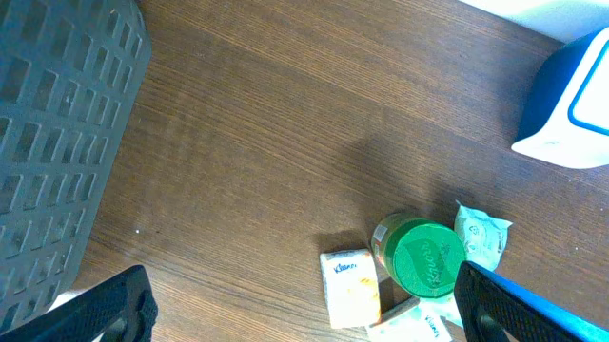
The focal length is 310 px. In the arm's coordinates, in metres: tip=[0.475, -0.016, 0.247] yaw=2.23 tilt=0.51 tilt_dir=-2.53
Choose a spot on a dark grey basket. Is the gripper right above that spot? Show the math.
Dark grey basket: pixel (74, 42)
Where the gripper would land: (297, 214)
Error right in the image ≈ -0.161 m
Error up in the image ≈ 0.131 m
Image right, in the arm's axes = (cos(yaw), sin(yaw)) = (cos(2.23), sin(2.23)) = (-0.612, 0.790)
Image up, in the arm's axes = (-sin(yaw), cos(yaw)) = (-0.790, -0.612)
Move = error right × image right + error up × image up = -0.161 × (-0.612, 0.790) + 0.131 × (-0.790, -0.612) = (-0.005, -0.207) m
Goal = tip + move = (0.475, -0.016) + (-0.005, -0.207) = (0.470, -0.223) m
Length of the move = √((-0.005)² + (-0.207)²) = 0.207 m
Lined up (within 0.02 m)? 0.207 ≥ 0.02, so no
